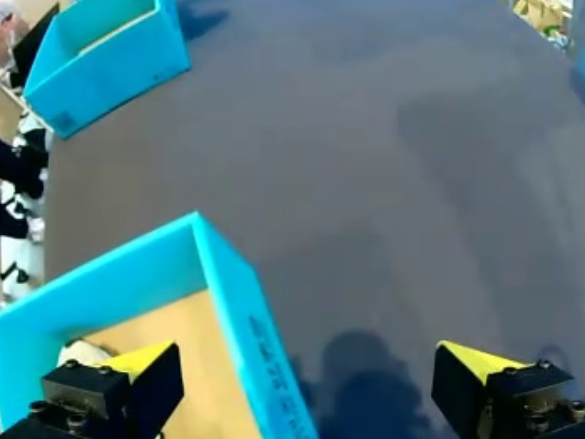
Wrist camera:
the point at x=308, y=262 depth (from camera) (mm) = 391
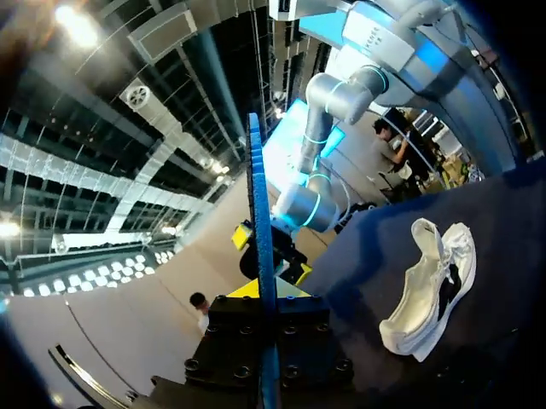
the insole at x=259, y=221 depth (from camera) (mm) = 81
